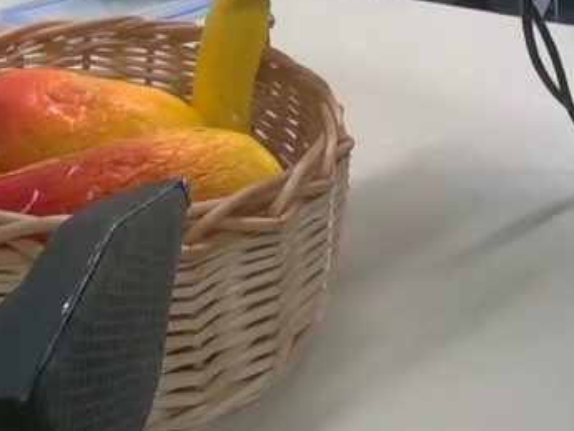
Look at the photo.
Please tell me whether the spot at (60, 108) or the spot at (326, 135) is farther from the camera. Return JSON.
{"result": "spot at (60, 108)"}

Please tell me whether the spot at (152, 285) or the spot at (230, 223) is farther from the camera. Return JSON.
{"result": "spot at (230, 223)"}

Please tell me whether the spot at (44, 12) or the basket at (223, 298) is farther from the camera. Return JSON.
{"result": "spot at (44, 12)"}

